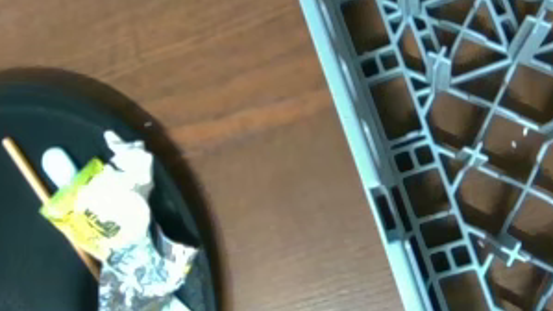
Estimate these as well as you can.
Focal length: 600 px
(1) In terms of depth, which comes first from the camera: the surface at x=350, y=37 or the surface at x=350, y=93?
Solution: The surface at x=350, y=93.
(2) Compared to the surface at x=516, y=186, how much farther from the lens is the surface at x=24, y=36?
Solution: 11.6 cm.
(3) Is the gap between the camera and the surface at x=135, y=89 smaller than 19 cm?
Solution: No.
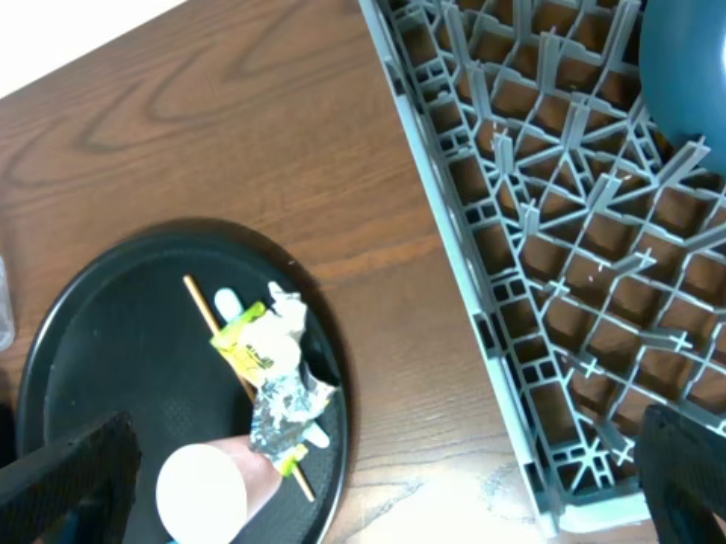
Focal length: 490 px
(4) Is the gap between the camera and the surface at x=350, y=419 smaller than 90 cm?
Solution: Yes.
